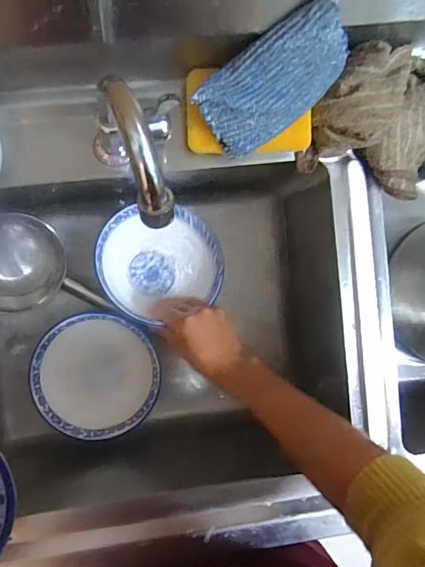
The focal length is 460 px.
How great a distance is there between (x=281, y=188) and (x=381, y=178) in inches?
6.31

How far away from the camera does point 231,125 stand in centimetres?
39.3

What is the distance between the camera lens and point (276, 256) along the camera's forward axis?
0.623 meters

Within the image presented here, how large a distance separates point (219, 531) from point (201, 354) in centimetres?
17.4

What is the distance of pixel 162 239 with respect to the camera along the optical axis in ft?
1.976

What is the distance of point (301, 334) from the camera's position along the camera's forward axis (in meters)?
0.623

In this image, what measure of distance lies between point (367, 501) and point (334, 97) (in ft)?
1.086

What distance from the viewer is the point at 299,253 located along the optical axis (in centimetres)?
60.9

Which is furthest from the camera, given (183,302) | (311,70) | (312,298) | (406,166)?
(312,298)

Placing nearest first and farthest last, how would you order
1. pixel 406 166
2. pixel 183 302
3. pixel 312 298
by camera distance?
pixel 406 166 → pixel 183 302 → pixel 312 298

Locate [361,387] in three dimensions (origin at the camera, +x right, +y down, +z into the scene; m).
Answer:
(0.148, 0.104, 0.470)

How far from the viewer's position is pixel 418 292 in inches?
26.64

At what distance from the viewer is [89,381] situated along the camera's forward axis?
586mm

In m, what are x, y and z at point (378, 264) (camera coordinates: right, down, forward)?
(0.161, -0.018, 0.462)

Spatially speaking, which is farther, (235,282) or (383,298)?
(235,282)

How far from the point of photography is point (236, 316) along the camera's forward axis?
655mm

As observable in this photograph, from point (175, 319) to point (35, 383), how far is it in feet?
0.657

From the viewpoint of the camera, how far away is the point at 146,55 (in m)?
0.413

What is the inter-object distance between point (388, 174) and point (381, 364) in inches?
7.28

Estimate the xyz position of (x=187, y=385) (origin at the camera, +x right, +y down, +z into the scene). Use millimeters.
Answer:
(-35, 140, 626)

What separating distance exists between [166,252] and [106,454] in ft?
0.925

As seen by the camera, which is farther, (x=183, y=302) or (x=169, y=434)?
(x=169, y=434)
